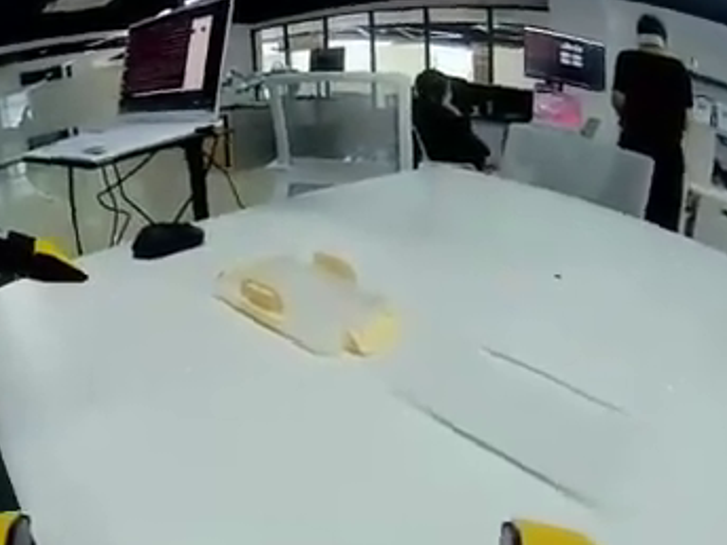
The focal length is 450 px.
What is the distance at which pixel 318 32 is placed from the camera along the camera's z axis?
5.230 metres

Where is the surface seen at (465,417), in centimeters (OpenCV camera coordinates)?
(7.6, 9.9, 29.9)

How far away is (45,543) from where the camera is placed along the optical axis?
0.160 m

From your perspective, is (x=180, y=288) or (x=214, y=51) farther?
(x=214, y=51)

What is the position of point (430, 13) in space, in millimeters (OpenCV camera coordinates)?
(956, -3049, 4632)

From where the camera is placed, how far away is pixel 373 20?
496.8cm

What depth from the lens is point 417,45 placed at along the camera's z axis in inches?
191.17

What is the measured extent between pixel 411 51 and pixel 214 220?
5.028 meters

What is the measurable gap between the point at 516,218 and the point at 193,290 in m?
0.569

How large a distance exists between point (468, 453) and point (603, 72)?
9.668 feet

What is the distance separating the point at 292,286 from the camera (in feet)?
1.514

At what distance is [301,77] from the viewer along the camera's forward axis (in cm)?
126.1

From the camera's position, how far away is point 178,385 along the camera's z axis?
1.002 ft

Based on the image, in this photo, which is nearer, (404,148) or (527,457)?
(527,457)

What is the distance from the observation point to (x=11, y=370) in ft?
0.954

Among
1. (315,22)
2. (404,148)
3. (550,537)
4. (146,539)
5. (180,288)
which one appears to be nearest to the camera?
(550,537)

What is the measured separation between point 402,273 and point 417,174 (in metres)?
0.619

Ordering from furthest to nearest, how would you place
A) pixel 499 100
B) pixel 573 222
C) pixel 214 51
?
pixel 499 100 > pixel 573 222 > pixel 214 51

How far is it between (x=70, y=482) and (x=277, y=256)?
0.378 m

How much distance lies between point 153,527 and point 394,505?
134mm

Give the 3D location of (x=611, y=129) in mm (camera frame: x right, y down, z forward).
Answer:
(2213, -1230, 3290)

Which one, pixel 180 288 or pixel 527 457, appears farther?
pixel 180 288

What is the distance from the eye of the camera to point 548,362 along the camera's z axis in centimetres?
36.6
